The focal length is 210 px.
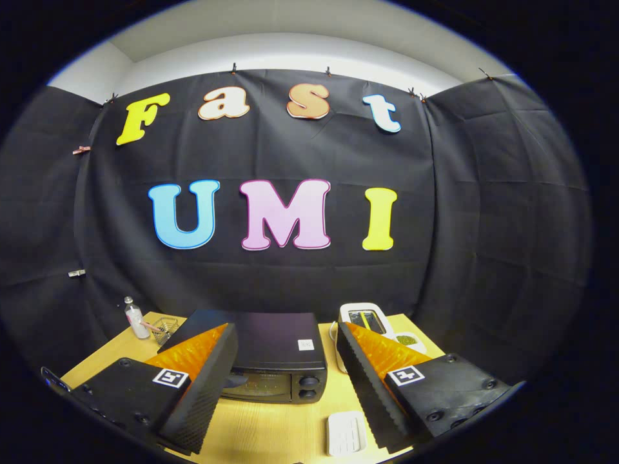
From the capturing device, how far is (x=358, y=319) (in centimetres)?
51.9

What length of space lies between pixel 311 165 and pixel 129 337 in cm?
106.6

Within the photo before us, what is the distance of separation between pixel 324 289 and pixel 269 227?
0.370 m

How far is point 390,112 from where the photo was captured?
859mm

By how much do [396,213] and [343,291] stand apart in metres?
0.456

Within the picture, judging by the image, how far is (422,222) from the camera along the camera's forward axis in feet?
3.027

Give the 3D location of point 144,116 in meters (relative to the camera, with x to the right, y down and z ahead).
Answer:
(-0.794, -0.690, 0.650)

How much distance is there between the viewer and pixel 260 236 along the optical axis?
31.48 inches

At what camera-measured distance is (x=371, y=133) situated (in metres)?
0.853

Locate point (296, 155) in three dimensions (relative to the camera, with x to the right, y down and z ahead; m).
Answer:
(-0.047, -0.354, 0.802)

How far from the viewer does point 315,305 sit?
0.855 m

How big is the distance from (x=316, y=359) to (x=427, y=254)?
86.8 cm

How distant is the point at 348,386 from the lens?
0.385m

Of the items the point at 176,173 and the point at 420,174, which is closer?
the point at 176,173

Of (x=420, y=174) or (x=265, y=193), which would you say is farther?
(x=420, y=174)

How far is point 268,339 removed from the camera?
0.374m

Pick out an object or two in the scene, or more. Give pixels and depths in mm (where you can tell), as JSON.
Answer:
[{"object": "square black-and-white coded marker", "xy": [170, 378], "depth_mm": 50}, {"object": "toaster oven", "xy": [267, 348], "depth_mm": 345}, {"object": "small white sticker", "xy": [305, 345], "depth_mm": 363}, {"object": "table", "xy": [267, 428]}]
